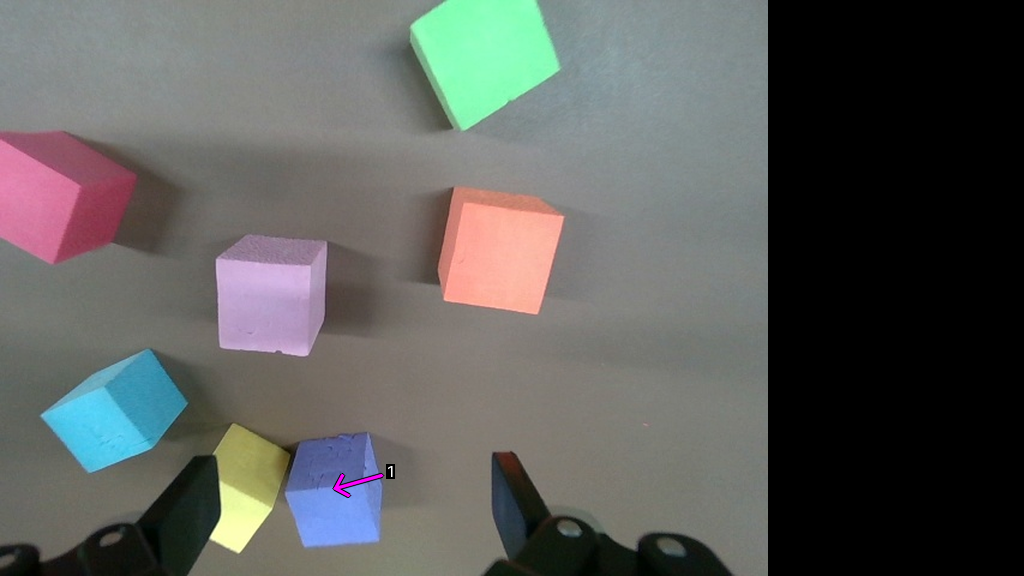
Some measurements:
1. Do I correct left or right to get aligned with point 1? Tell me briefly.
To center on point 1, the arm must translate left.
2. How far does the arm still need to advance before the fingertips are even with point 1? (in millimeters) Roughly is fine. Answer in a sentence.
The forward distance from the fingertips along the gripper's pointing direction to point 1 is 169 mm.
